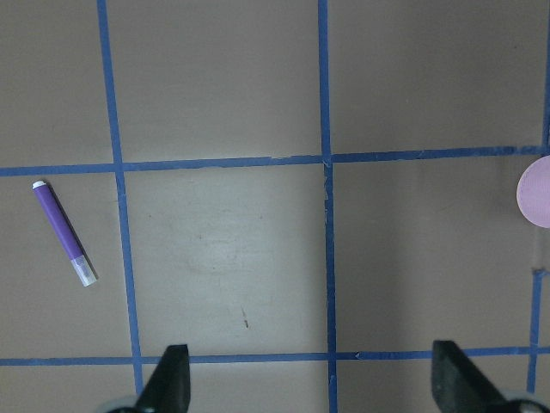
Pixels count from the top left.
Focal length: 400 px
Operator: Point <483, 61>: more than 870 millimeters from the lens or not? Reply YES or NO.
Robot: NO.
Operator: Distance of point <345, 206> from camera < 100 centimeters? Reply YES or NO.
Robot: YES.
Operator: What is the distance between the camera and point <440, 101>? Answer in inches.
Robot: Looks like 17.3 inches.
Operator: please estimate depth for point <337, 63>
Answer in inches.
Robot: Point <337, 63> sits about 17.2 inches away.
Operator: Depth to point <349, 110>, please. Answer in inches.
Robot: Point <349, 110> sits about 17.5 inches away.
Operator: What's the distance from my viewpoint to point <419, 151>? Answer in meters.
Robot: 0.447 meters from the camera.
